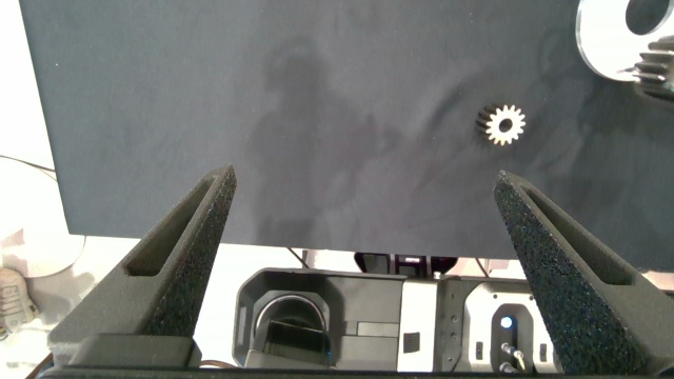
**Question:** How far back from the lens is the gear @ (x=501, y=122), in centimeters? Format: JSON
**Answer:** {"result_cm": 35.8}

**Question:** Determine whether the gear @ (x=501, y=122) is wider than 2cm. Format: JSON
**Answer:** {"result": true}

